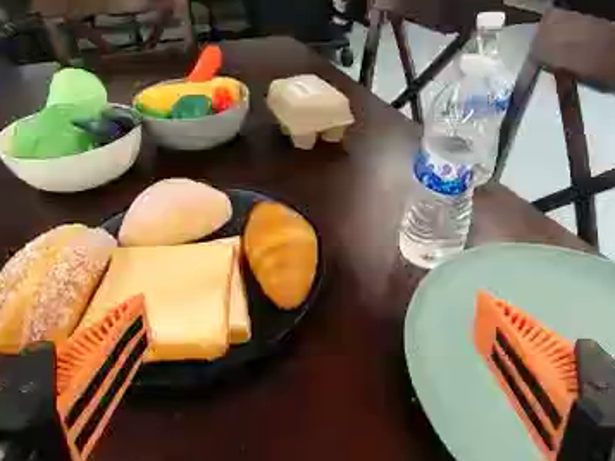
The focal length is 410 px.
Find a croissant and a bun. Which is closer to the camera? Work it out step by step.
Croissant: pixel (281, 241), depth ~ 36.3 cm
Bun: pixel (40, 293), depth ~ 28.6 cm
Comparison: 28.6 < 36.3
Answer: bun
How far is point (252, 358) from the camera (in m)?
0.305
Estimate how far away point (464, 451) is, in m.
0.247
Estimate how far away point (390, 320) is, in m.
0.346
